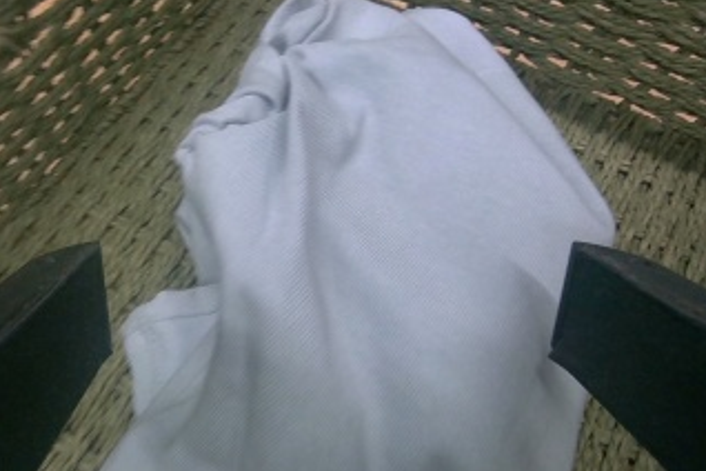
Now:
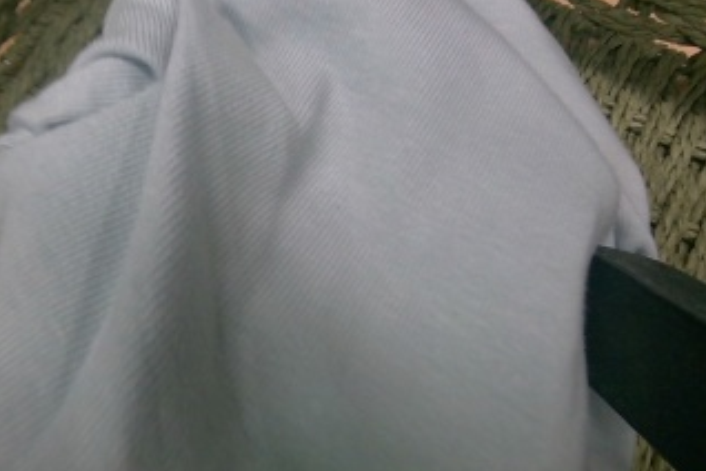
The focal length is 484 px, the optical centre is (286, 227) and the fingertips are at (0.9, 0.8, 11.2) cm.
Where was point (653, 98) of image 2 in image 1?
[592, 130]
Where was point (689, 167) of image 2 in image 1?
[616, 177]
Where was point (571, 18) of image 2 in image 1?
[535, 75]
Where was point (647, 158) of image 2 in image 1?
[587, 170]
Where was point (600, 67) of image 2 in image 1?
[556, 108]
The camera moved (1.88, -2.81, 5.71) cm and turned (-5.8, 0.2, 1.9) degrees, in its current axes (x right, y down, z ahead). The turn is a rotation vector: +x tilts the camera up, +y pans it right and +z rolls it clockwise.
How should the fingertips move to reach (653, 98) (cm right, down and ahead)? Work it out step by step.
Match in image 1: (592, 130)
Lens distortion: small
Corrected for the turn = (592, 130) rotated by (5.8, -0.2, -1.9) degrees = (594, 68)
Disparity in x = 594 - 653 = -59 px
Pixels from centre = 594 - 286 = 308 px
Depth = (focal length * move right - pixels from centre * move ahead) / disparity = (484 * 1.88 - 308 * 5.71) / (-59) = (909.92 - 1758.68) / (-59) = -848.76 / (-59) = 14.4 cm
Right of the camera: about 11.1 cm
Down from the camera: about -3.9 cm
Offset = (right, down, depth) - fingertips = (11.1, -3.9, 14.4) - (0.9, 0.8, 11.2) = (10.2, -4.7, 3.2) cm
Would closing now pinch that exact spot? no
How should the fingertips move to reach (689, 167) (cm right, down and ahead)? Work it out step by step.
Match in image 1: (616, 177)
Lens distortion: small
Corrected for the turn = (616, 177) rotated by (5.8, -0.2, -1.9) degrees = (616, 116)
Disparity in x = 616 - 689 = -73 px
Pixels from centre = 616 - 286 = 330 px
Depth = (focal length * move right - pixels from centre * move ahead) / disparity = (484 * 1.88 - 330 * 5.71) / (-73) = (909.92 - 1884.3) / (-73) = -974.38 / (-73) = 13.3 cm
Right of the camera = (x - centre x) * depth / focal length = (689 - 286) * 13.3 / 484 = 11.1 cm
Down from the camera = (y - centre y) * depth / focal length = (167 - 227) * 13.3 / 484 = -1.6 cm
Offset = (right, down, depth) - fingertips = (11.1, -1.6, 13.3) - (0.9, 0.8, 11.2) = (10.2, -2.4, 2.1) cm
Would closing now pinch that exact spot? no
